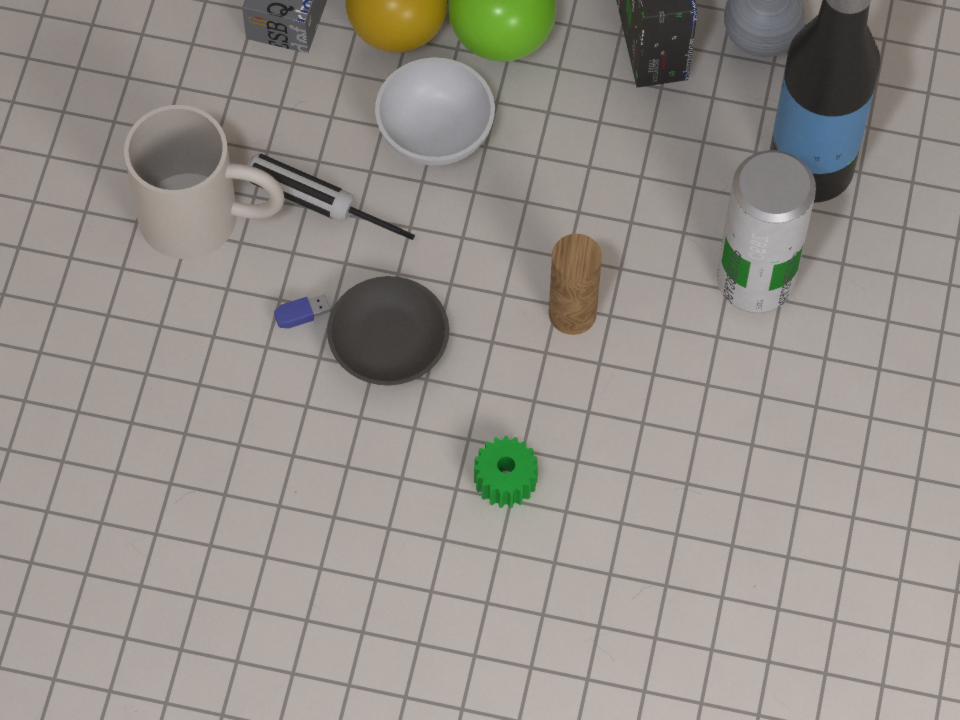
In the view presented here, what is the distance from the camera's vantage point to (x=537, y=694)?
5.960 feet

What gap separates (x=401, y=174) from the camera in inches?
78.02

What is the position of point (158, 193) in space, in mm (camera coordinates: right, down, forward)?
(-209, -108, 1873)

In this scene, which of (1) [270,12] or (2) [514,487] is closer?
(2) [514,487]

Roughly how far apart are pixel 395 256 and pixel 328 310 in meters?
0.063

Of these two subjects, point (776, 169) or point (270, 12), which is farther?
point (270, 12)

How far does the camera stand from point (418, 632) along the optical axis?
72.23 inches

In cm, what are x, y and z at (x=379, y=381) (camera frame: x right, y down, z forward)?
(-6.6, 1.4, 189.4)

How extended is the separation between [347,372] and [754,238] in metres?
0.287

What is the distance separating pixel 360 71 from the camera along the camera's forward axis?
2018mm

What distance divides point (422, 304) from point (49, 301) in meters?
0.252

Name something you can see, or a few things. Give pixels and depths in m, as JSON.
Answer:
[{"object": "screwdriver", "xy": [316, 193], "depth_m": 1.950}, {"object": "cylinder", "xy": [574, 283], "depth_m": 1.861}]

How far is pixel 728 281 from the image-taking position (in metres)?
1.913

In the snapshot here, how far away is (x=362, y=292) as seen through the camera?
6.323 ft

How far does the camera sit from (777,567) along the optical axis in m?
1.855

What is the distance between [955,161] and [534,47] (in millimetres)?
302

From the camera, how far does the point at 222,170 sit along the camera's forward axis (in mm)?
1884
